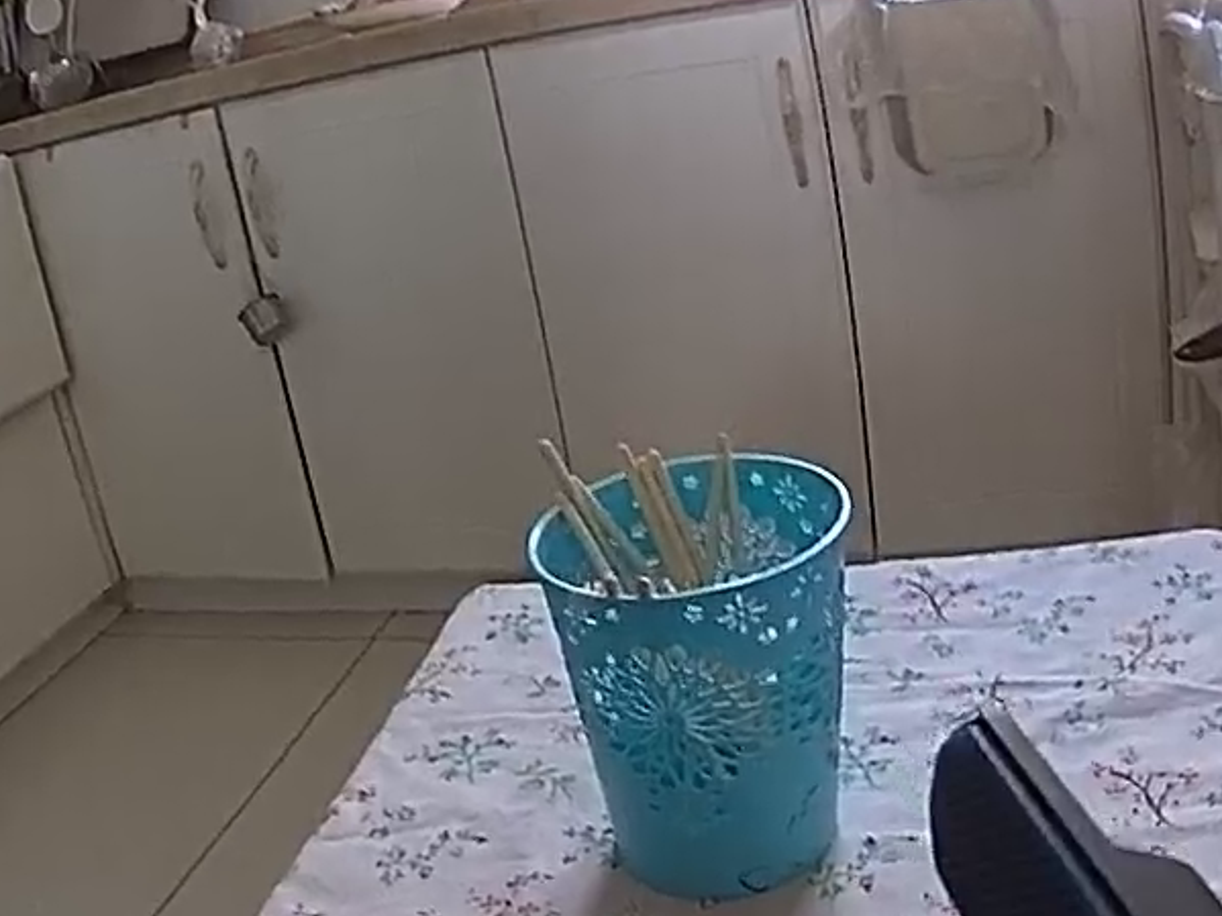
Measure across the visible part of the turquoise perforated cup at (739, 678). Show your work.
Physical size ≈ 10.7 cm
Opposite edges: (582, 722), (842, 650)
Apparent size = √((842 − 582)² + (722 − 650)²) = 270 px
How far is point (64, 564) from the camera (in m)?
1.77
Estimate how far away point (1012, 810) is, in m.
0.10
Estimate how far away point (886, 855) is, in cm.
48.9
